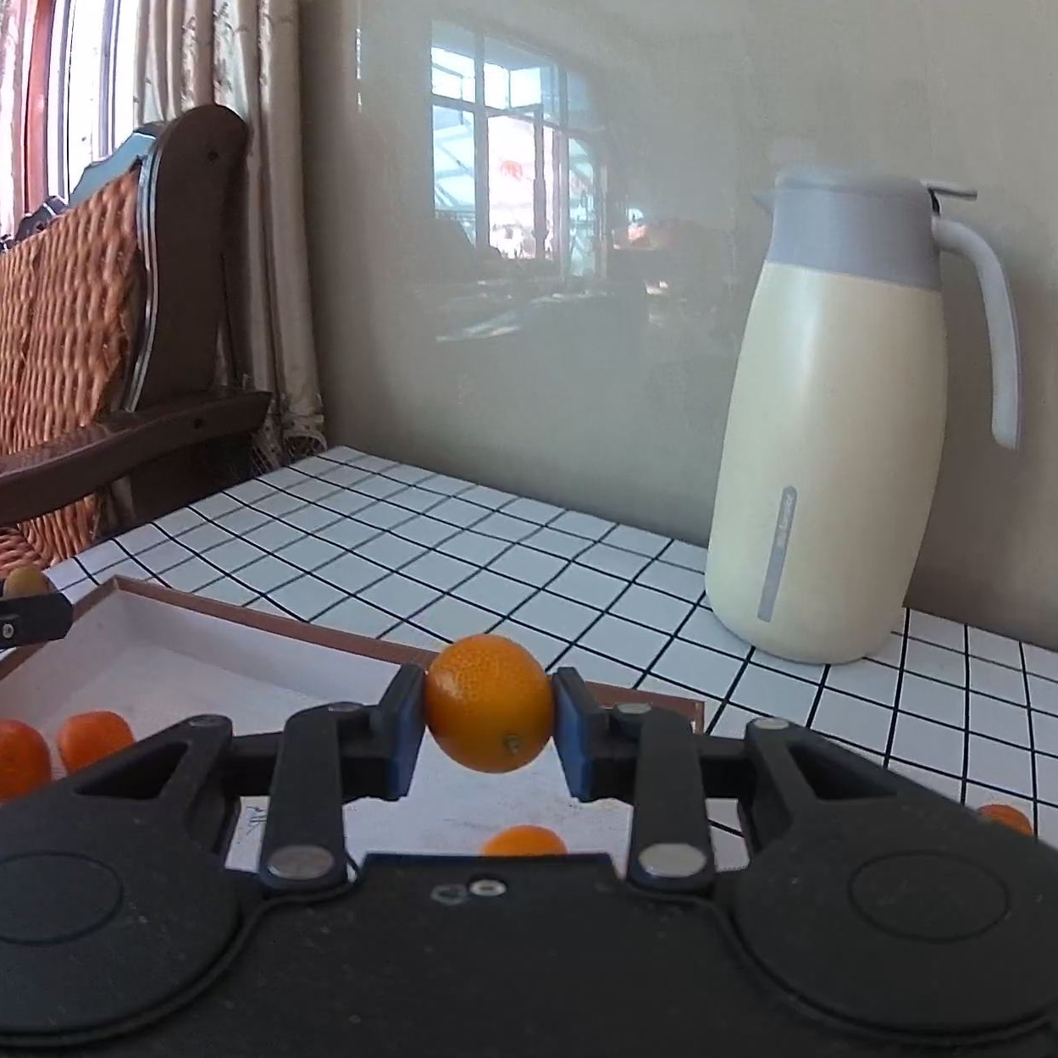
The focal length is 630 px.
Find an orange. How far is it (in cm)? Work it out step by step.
Location: (487, 696)
Edges: (489, 634), (489, 772)
Size in the image = 772 − 634 = 138 px
Real size ≈ 3.1 cm
Depth = focal length × real size / size in the image = 630 × 3.1 / 138 = 14.2 cm
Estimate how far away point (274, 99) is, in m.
0.538
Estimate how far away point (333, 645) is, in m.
0.294
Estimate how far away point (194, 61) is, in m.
0.543
